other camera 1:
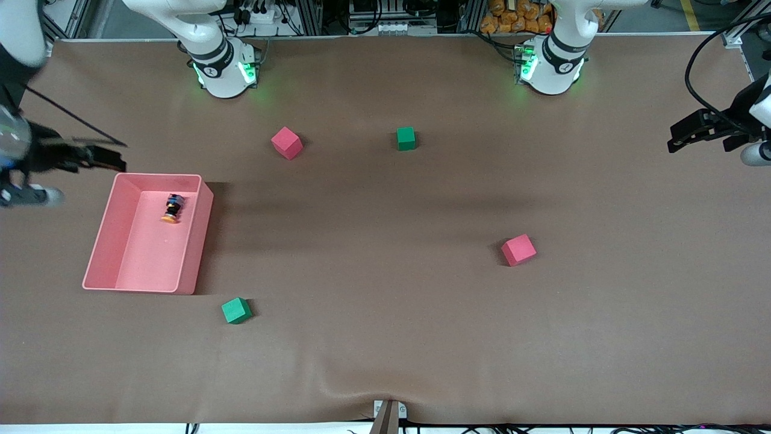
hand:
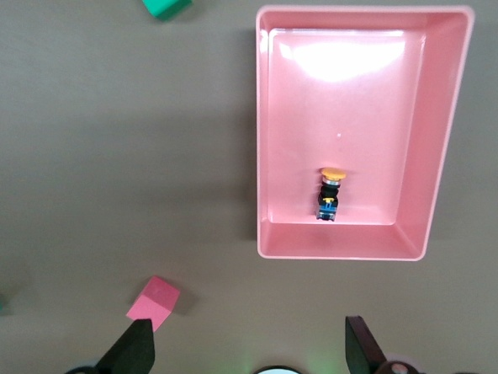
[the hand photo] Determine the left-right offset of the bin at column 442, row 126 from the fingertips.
right 23.3 cm
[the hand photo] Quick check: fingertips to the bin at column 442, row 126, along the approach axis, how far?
26.6 cm
